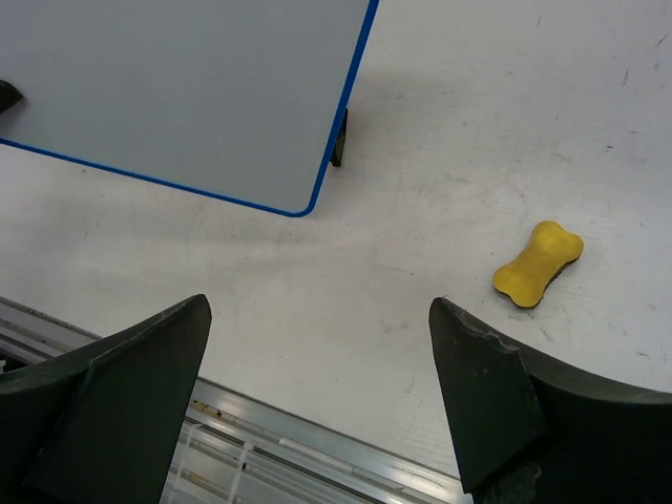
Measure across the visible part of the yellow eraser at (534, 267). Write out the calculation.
Real size ≈ 6.9 cm
Endpoints: (509, 296), (566, 231)
Size in pixels = √((566 - 509)² + (296 - 231)²) = 86 px
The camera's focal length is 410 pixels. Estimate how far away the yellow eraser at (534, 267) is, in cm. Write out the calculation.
Depth = focal length × real size / size in pixels = 410 × 6.9 / 86 = 32.9 cm
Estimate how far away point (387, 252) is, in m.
0.399
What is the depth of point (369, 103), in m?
0.454
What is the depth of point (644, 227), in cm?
32.6
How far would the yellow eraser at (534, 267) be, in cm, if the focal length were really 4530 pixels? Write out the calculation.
Depth = focal length × real size / size in pixels = 4530 × 6.9 / 86 = 363.5 cm
